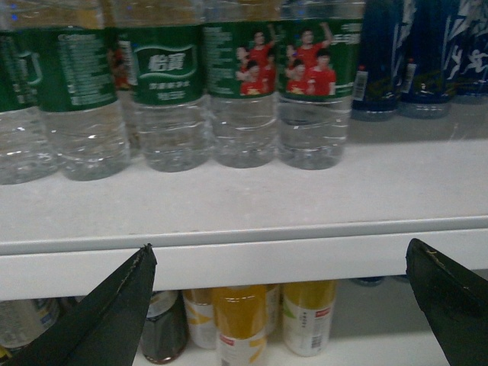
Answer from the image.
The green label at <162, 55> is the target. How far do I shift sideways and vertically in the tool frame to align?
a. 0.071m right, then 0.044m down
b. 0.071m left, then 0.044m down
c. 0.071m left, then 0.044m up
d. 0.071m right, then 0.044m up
c
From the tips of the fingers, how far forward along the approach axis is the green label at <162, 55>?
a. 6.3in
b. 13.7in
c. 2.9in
a
